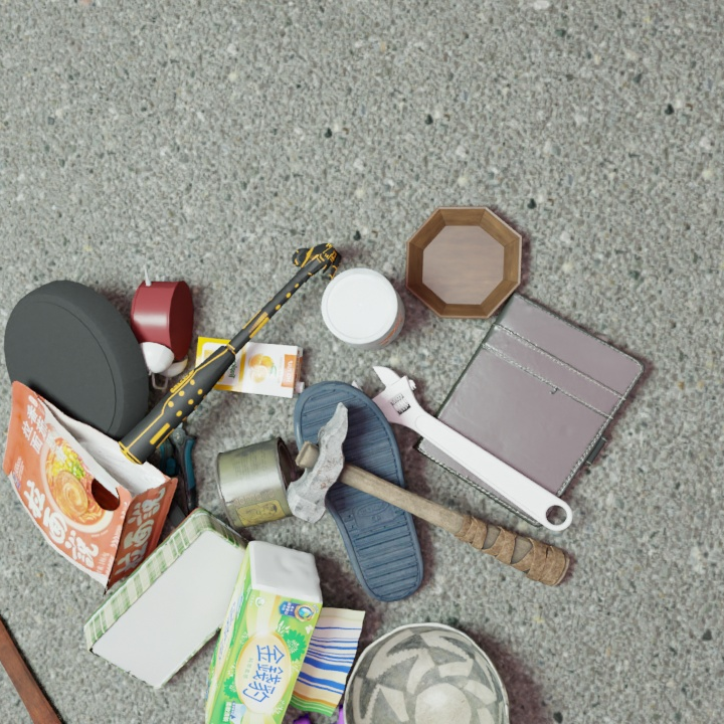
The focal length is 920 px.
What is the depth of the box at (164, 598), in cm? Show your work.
Edges: (240, 535), (113, 664)
True size ~ 20.5 cm
Apparent size = sqrt((240 - 113)**2 + (664 - 535)**2) = 181 px
Distance from the camera = focal length * true size / apparent size = 920 * 20.5 / 181 = 104.2 cm
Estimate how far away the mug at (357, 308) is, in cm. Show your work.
Edges: (320, 309), (404, 309)
True size ~ 9.2 cm
Apparent size = 404 - 320 = 84 px
Distance from the camera = focal length * true size / apparent size = 920 * 9.2 / 84 = 100.8 cm
